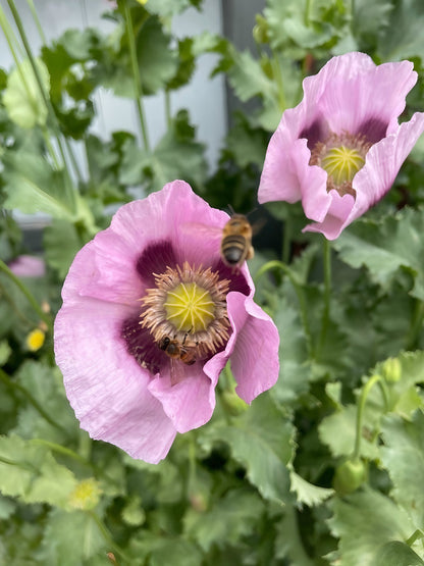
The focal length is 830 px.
**Where along the depth axis is the green seed pod at x=350, y=476, counting from the camera?
1. 0.174 meters 2. 0.312 meters**
2.

**In this picture, how far from the camera is the yellow stigma disc at x=190, y=308?
1. 0.299 meters 2. 0.486 meters**
1.

**I want to know how far the spot at pixel x=422, y=440 is from the camera.
1. 0.296 meters 2. 0.136 meters**
1.

**Depth reading at the spot at pixel x=1, y=426?
1. 0.600 meters 2. 0.422 meters**
2.

